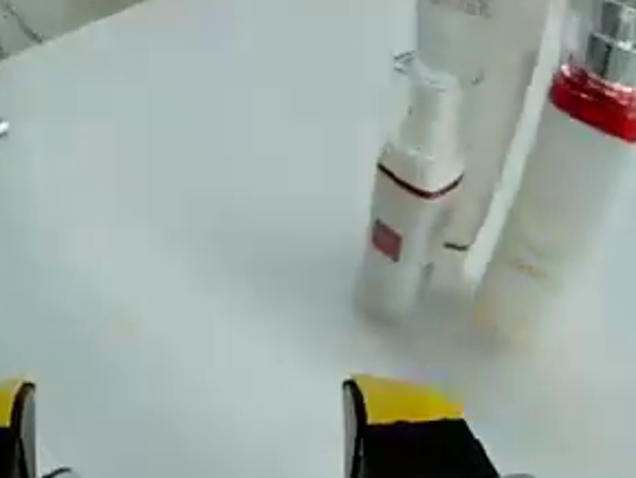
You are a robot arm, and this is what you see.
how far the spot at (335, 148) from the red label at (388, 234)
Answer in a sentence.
The actual distance between the spot at (335, 148) and the red label at (388, 234) is close to 15.5 cm.
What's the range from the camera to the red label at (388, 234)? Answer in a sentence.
The distance from the camera to the red label at (388, 234) is 18.4 cm.
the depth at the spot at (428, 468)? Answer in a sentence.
In this image, the depth of the spot at (428, 468) is roughly 8.0 cm.
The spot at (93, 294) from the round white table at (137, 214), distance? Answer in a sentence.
As the crow flies, the spot at (93, 294) to the round white table at (137, 214) is 6.3 cm.
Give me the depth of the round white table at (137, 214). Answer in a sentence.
The estimated depth of the round white table at (137, 214) from the camera is 26.3 cm.
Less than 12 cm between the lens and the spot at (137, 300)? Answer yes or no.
No.
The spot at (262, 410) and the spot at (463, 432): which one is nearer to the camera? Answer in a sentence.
Comparing how far the spot at (262, 410) and the spot at (463, 432) are from the camera, the nearer is the spot at (463, 432).
